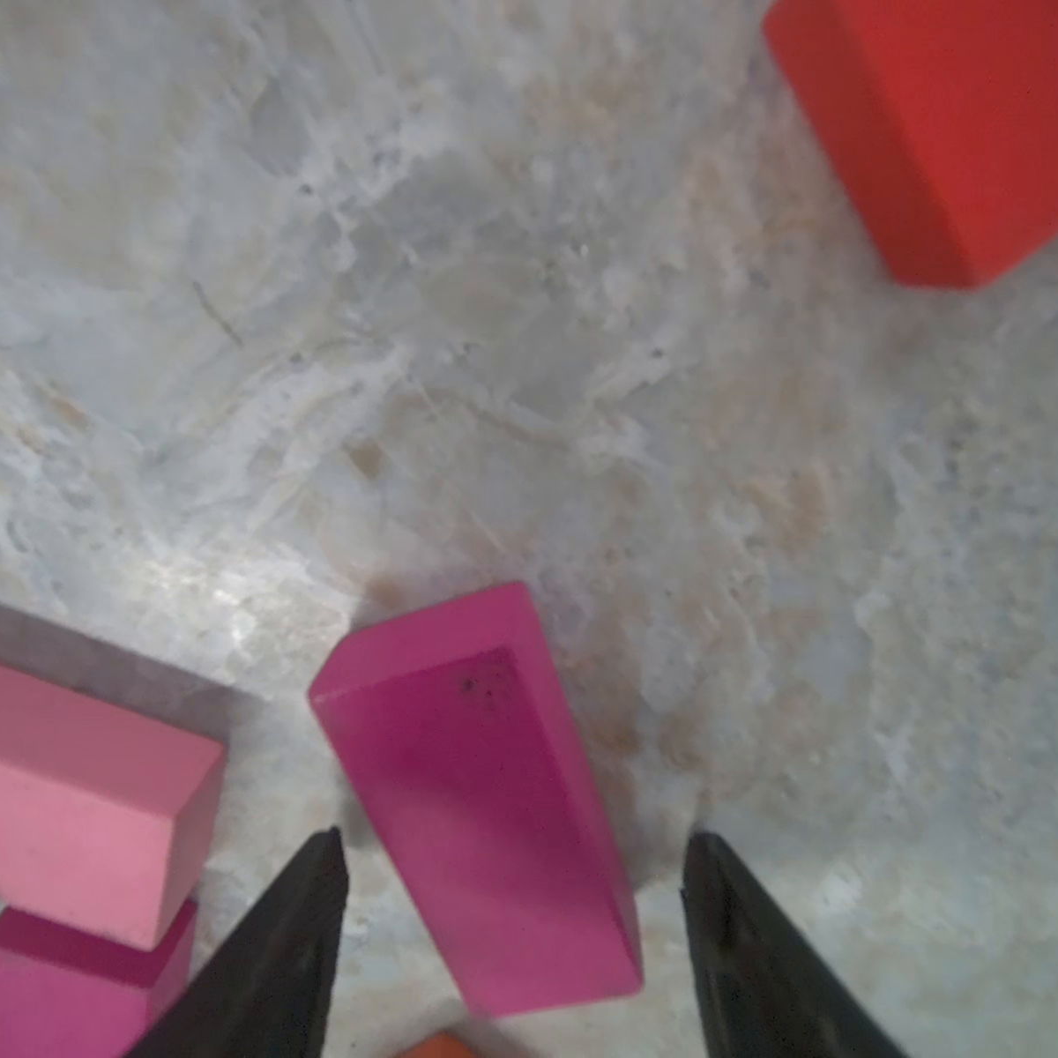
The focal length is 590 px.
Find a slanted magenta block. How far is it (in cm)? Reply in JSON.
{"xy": [474, 807], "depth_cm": 8.0}
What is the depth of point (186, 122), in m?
0.069
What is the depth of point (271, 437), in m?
0.080
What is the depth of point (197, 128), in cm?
6.9
